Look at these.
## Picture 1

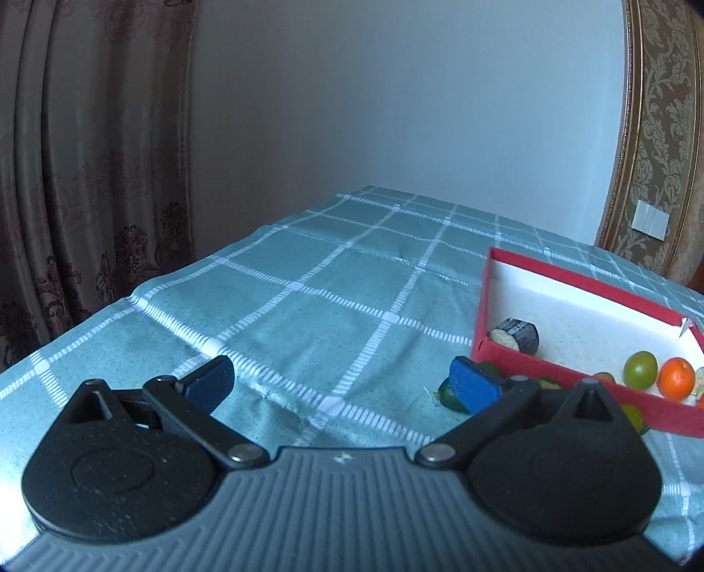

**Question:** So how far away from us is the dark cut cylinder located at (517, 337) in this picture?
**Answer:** 19.1 cm.

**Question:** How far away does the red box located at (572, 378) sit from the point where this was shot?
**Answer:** 16.1 cm.

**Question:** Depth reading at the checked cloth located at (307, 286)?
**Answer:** 29.2 cm.

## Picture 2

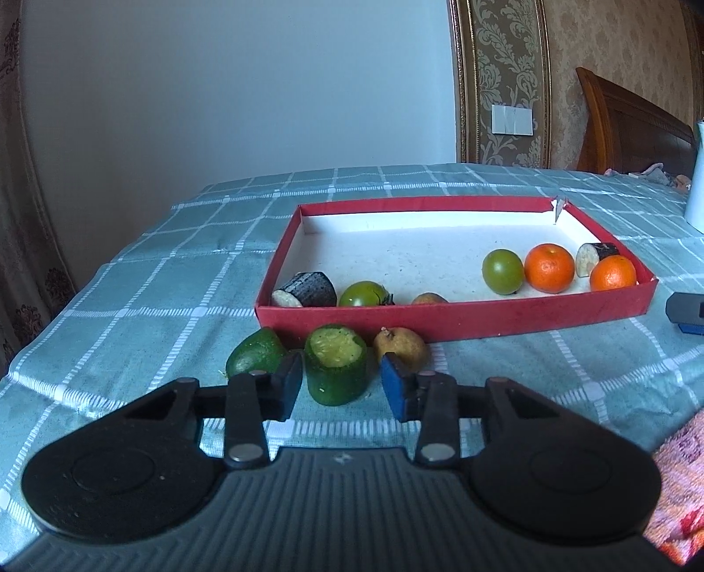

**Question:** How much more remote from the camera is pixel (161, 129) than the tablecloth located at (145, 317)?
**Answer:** 44.9 cm.

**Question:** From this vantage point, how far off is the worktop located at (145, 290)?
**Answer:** 29.0 cm.

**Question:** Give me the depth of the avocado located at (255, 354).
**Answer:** 17.3 cm.

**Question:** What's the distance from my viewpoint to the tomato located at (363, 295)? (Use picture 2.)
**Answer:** 20.0 cm.

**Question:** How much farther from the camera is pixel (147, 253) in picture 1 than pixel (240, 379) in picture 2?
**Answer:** 71.2 cm.

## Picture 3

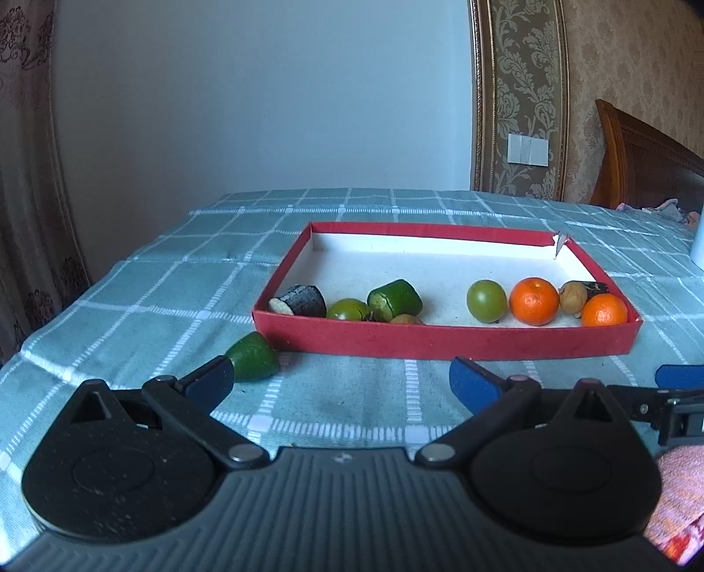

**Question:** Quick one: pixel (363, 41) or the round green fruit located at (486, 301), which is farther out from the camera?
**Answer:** Pixel (363, 41).

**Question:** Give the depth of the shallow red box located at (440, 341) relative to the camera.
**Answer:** 20.6 cm.

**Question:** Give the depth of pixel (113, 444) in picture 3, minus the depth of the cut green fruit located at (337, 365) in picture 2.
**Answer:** -10.6 cm.

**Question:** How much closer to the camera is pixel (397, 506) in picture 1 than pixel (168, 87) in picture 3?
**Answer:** 63.9 cm.

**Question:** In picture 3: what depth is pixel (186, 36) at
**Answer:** 62.8 cm.

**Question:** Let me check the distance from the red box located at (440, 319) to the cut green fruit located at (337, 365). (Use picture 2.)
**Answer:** 7.0 cm.

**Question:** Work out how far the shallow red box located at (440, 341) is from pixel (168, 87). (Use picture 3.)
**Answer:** 90.6 cm.

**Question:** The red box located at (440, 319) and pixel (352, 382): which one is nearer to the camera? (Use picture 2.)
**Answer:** Pixel (352, 382).

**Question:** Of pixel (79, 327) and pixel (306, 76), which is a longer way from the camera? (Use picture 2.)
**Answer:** Pixel (306, 76).

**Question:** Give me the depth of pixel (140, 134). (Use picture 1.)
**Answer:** 67.8 cm.

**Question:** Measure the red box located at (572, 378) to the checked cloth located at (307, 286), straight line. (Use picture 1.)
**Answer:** 22.5 cm.

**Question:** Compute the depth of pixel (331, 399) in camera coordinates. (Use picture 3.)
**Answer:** 19.3 cm.

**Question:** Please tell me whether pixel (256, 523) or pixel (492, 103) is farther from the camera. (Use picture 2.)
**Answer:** Pixel (492, 103).

